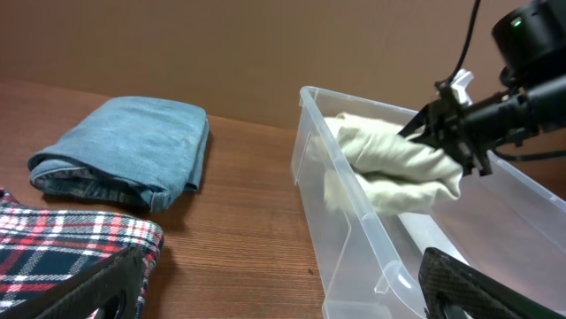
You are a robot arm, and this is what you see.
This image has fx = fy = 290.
Input: left or right to line up w/ the cloth located at 126,159?
Output: left
Input: how far is the hand from the container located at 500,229 at the finger tips
Output: ~40.6 centimeters
Input: How far must the arm move sideways so the gripper is aligned with the fabric located at 408,174?
Output: 14.6 centimeters to the right
Input: What's the remaining forward stroke to the cloth located at 126,159?
Output: ~22.1 centimeters
Input: What forward distance along the approach axis separates the fingertips from the fabric located at 408,174?
Output: ~22.5 centimeters
